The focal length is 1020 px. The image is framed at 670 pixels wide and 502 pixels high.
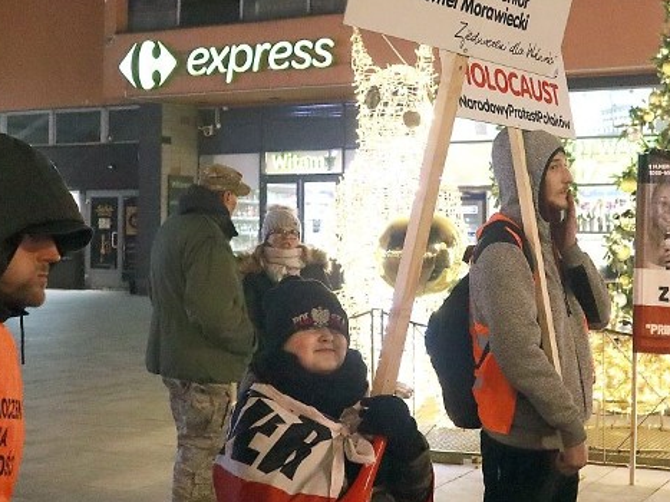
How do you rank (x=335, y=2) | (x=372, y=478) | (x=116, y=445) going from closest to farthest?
(x=372, y=478) → (x=116, y=445) → (x=335, y=2)

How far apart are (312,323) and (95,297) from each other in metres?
22.0

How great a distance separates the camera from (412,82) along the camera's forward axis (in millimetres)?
9713

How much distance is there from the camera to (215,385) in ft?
17.4

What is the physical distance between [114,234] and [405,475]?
23962 mm

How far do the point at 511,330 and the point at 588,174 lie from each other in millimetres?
14954

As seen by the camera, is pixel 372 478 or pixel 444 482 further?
pixel 444 482

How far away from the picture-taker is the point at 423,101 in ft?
31.6

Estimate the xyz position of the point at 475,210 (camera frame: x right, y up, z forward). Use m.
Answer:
(2.76, 0.80, 19.82)

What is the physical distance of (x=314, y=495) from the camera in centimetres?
288

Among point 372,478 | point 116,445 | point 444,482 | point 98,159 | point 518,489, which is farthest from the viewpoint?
point 98,159

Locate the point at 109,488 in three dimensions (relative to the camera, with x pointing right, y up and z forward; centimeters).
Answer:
(-154, -163, 729)

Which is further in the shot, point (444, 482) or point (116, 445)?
point (116, 445)

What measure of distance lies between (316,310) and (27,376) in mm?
10137

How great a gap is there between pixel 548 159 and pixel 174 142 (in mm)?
20159

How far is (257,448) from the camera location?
2957 mm

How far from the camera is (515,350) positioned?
3.50m

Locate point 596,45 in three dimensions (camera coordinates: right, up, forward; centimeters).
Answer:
(454, 358, 1723)

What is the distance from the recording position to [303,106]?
22.5 m

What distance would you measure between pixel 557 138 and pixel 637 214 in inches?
109

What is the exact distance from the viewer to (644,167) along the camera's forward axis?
673 cm

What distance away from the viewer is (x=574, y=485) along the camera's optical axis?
3.95 metres

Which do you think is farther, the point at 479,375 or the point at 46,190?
the point at 479,375
